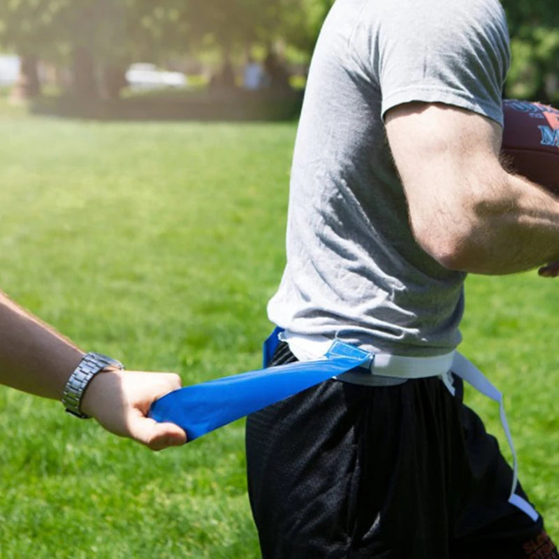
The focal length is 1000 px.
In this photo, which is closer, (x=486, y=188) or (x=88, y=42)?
(x=486, y=188)

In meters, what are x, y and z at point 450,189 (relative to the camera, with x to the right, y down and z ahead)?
(0.30, -0.16, 1.78)

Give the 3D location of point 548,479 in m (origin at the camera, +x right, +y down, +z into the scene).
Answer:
(1.21, 0.90, 4.47)

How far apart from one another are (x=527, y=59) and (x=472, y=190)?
2668 centimetres

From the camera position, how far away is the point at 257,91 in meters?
38.0

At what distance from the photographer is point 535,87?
92.5 ft

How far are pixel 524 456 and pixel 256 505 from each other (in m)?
2.69

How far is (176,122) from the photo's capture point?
27109 mm

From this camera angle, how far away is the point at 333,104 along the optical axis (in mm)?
2047

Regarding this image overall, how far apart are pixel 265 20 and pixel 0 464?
3332 centimetres

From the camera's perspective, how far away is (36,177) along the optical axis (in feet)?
48.7

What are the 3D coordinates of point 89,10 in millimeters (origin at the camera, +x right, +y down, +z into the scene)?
(-6217, -8795, 32594)

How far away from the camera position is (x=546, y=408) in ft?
17.4

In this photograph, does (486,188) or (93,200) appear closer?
(486,188)

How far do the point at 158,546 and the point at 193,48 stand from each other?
3699 cm

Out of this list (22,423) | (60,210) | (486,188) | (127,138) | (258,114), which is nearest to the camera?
(486,188)

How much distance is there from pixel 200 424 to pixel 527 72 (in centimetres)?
2867

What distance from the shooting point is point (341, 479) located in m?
2.16

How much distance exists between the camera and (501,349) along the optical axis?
6383mm

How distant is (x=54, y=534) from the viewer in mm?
3811

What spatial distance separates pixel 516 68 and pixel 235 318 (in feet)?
71.9

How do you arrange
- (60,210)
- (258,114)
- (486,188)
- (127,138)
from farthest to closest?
(258,114), (127,138), (60,210), (486,188)
